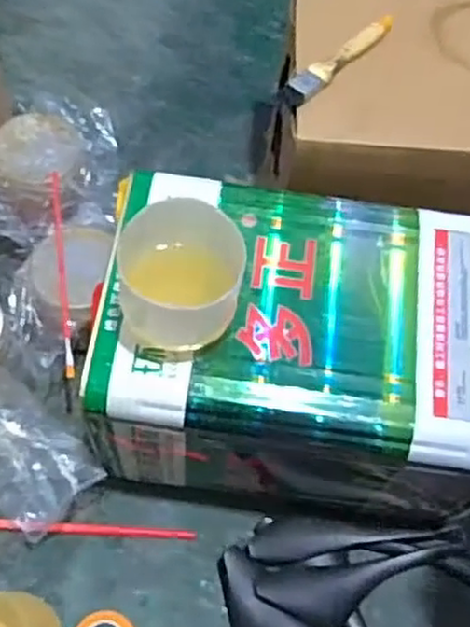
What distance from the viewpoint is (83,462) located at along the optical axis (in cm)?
67.1

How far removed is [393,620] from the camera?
704mm

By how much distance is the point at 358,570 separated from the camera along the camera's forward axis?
0.685 meters

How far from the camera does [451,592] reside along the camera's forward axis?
723 mm

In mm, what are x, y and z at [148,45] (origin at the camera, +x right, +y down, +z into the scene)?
(-121, -373, 1018)

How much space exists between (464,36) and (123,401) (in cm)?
48.2

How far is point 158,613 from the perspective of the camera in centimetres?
69.1

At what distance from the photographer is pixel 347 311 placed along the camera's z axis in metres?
0.586

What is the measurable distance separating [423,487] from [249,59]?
0.624m

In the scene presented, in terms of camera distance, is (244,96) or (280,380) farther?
(244,96)

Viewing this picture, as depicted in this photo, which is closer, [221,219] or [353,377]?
[221,219]

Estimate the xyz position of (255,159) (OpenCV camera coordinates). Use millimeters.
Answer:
(27, -198, 935)

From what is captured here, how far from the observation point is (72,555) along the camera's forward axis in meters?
0.710

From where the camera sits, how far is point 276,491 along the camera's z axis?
29.15 inches

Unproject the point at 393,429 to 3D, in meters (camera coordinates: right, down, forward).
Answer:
(0.122, 0.090, 0.550)

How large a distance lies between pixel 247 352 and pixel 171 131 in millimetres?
473

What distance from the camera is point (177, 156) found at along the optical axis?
0.928 metres

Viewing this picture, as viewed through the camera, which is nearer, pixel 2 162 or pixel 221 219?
pixel 221 219

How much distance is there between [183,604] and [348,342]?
325 millimetres

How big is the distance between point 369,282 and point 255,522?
29.2cm

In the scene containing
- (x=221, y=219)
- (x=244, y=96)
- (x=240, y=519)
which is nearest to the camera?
(x=221, y=219)

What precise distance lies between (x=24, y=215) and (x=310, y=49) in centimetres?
35.8

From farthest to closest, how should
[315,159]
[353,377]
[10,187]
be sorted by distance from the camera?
[10,187], [315,159], [353,377]
